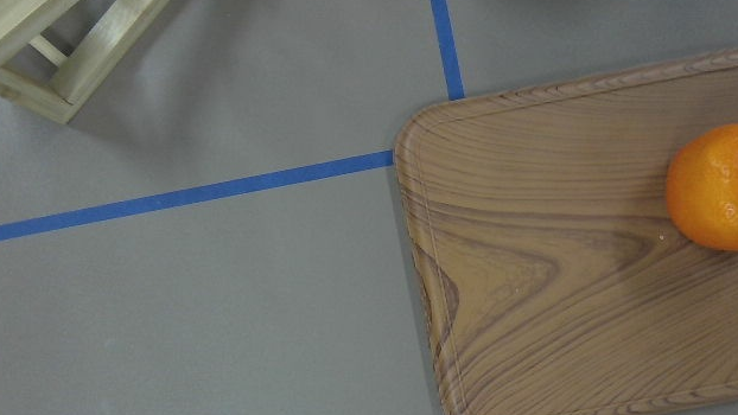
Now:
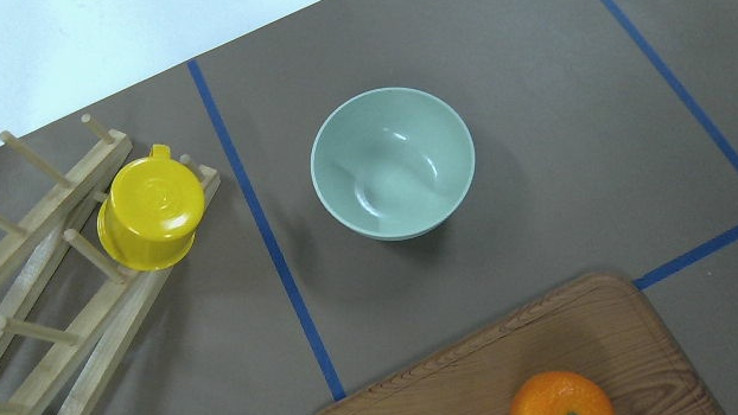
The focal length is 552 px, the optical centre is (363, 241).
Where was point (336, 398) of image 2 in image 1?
[452, 98]
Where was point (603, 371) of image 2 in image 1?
out of view
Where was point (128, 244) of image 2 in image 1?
out of view
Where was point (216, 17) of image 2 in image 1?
out of view
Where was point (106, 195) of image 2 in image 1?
out of view
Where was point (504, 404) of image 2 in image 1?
[660, 156]
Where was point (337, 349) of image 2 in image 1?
[469, 38]
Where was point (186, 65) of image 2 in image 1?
out of view
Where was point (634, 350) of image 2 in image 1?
out of view
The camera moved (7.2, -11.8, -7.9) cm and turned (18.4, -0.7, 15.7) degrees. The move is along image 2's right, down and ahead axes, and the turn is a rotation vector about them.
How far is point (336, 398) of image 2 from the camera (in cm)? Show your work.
Match in image 1: (452, 98)
Lens distortion: small
Corrected for the turn = (452, 98) rotated by (-18.4, 0.7, -15.7) degrees = (439, 257)
Shift in y = 257 − 398 = -141 px
Pixels from centre = 257 − 241 = 16 px
Depth = (focal length × move down − pixels from centre × move ahead) / shift = (552 × (-11.8) − 16 × (-7.9)) / (-141) = (-6513.6 − (-126.4)) / (-141) = -6387.2 / (-141) = 45.3 cm
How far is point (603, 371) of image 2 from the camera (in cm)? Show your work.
Match in image 1: out of view, so can't triangulate
Depth ≈ 42.9 cm
